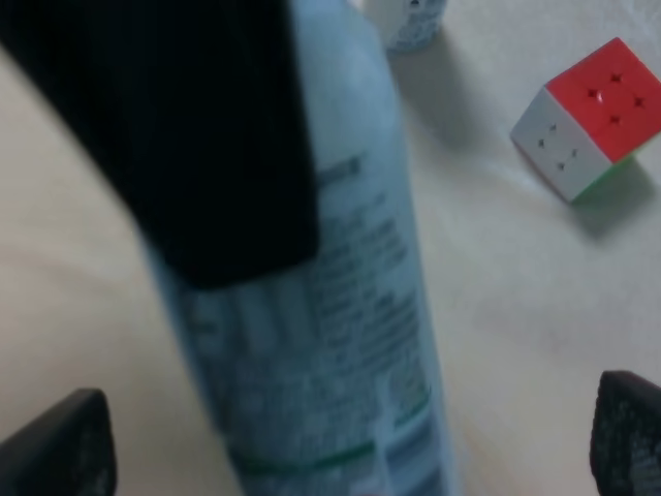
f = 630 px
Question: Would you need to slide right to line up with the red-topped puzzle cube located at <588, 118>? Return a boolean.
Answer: True

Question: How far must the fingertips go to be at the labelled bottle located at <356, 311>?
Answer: 2.5 cm.

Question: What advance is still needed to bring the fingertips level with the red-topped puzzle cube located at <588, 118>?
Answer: 24.1 cm.

